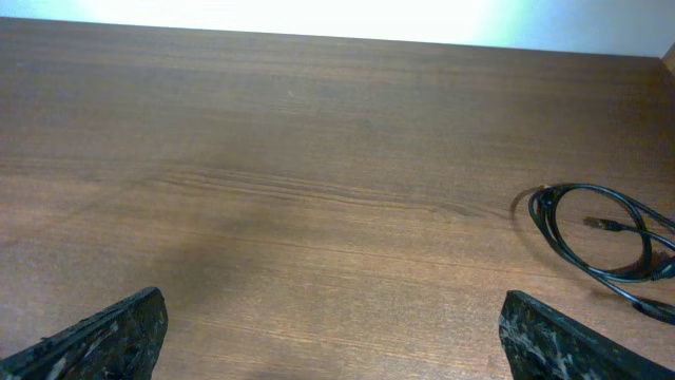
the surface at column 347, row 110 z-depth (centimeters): 57.4
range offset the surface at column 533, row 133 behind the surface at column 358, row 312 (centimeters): 16.9
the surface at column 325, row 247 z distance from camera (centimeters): 42.1
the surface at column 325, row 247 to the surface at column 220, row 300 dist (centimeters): 13.3
